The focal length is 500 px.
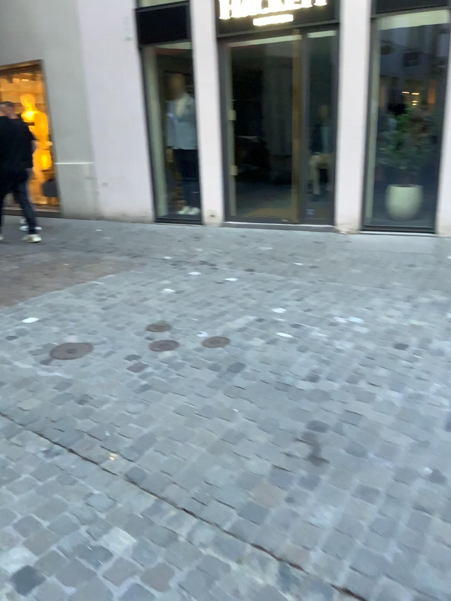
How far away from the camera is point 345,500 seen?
5.90ft

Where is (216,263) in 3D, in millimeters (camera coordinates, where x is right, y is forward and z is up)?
(-83, 4949, 306)

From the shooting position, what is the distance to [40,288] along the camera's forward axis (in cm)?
434

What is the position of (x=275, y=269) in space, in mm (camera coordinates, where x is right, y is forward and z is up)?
(466, 4641, 221)

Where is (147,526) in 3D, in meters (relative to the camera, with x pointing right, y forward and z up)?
(-0.26, 1.73, -0.80)

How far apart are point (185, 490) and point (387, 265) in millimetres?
3452

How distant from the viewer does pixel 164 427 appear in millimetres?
2279

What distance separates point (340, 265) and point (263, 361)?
7.17ft

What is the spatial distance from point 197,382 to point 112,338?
0.86m

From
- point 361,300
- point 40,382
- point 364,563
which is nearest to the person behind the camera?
point 364,563

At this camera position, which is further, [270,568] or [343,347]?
[343,347]

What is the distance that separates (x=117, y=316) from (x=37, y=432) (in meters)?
1.41

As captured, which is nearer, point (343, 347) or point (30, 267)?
point (343, 347)

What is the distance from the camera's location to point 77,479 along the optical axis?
6.46 ft

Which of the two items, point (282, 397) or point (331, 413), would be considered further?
point (282, 397)

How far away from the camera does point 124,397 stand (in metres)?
2.55

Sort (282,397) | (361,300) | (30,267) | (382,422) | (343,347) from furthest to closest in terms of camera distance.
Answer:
(30,267) → (361,300) → (343,347) → (282,397) → (382,422)

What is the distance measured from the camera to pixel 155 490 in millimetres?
1896

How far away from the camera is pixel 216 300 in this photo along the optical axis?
385 centimetres

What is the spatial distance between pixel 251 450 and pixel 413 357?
49.5 inches

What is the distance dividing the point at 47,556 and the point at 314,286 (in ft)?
9.79

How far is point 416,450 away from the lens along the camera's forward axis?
2041mm

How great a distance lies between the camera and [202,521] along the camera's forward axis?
1.75 m
